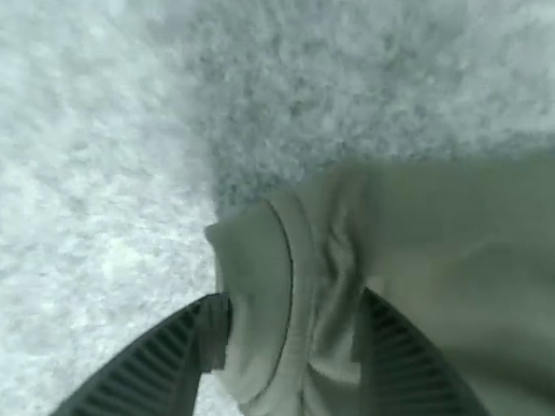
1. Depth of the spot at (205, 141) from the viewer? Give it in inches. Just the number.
5.5
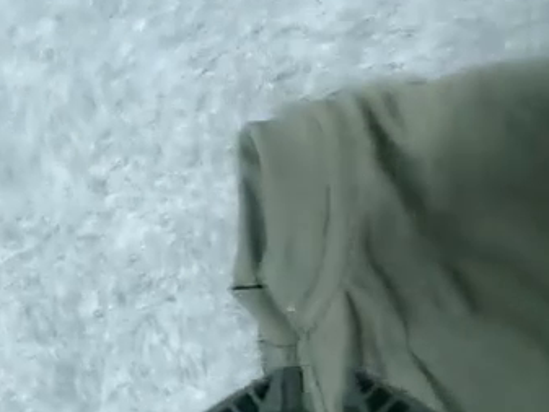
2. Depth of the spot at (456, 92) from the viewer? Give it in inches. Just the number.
9.0
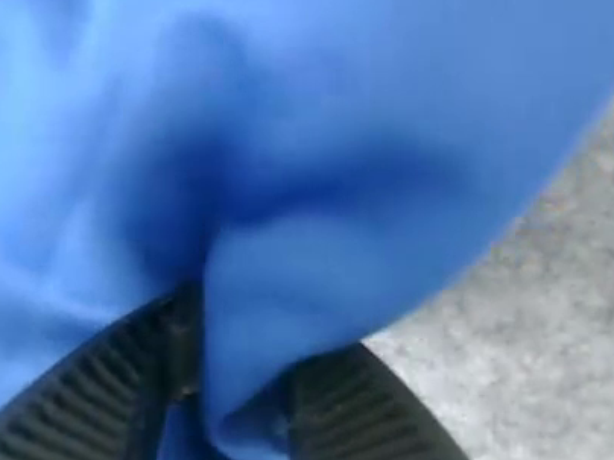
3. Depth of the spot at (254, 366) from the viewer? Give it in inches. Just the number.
4.8
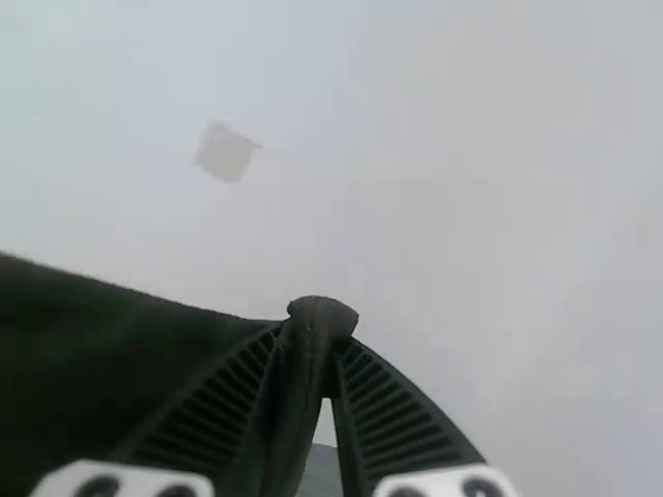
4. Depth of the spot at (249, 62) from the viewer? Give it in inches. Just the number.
19.4
